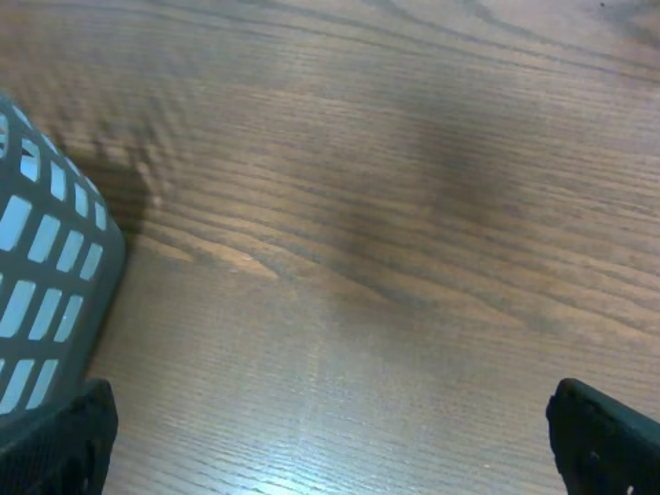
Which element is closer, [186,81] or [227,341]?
[227,341]

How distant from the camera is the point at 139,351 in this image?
295 mm

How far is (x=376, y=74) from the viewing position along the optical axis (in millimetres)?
343

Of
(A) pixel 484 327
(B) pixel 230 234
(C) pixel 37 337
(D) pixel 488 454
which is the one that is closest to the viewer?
(C) pixel 37 337

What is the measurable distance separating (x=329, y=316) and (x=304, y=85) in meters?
0.180

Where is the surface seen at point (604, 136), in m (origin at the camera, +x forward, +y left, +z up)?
(0.312, -0.193, 0.078)

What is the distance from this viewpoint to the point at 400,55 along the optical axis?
1.137 ft

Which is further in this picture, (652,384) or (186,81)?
(186,81)

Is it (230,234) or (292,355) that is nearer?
(292,355)

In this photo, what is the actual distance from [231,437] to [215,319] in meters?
0.075

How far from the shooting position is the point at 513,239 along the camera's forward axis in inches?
11.65

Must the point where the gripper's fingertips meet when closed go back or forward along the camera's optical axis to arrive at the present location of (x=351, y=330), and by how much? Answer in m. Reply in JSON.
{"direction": "forward", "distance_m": 0.193}

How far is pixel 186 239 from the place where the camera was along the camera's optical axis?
31.6 cm

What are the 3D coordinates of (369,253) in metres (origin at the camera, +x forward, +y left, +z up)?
(0.302, -0.026, -0.004)

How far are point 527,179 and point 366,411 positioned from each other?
19.0cm

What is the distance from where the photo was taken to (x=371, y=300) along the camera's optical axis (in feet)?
0.959

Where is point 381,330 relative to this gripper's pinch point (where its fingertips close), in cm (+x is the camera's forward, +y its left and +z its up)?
(19.1, -3.4, -1.9)

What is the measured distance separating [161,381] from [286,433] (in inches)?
3.49

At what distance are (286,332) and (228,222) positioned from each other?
0.292 ft

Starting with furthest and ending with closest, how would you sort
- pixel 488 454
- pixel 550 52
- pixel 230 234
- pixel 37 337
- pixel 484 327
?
pixel 550 52, pixel 230 234, pixel 484 327, pixel 488 454, pixel 37 337

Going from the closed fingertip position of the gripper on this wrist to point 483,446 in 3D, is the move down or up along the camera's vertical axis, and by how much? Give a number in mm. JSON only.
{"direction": "down", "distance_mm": 83}

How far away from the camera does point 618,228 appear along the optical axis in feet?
0.958

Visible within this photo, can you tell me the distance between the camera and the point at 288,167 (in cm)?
32.6

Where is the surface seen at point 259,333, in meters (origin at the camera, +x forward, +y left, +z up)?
(0.292, 0.046, -0.056)

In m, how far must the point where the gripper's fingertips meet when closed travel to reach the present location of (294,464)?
0.198

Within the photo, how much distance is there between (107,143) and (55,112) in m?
0.059

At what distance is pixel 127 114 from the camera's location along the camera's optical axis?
13.87 inches
